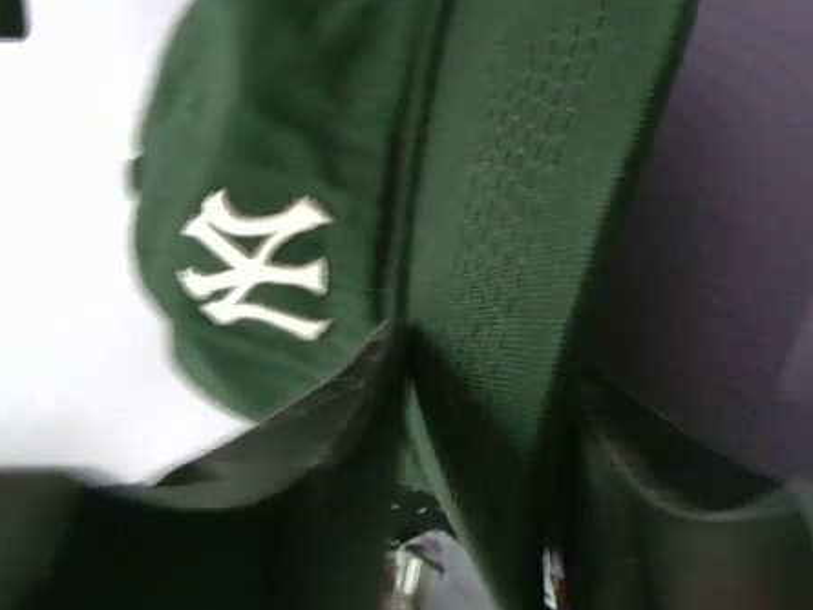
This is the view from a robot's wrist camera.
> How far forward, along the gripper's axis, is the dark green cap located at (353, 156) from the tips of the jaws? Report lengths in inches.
1.2 inches
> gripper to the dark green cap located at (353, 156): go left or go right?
left
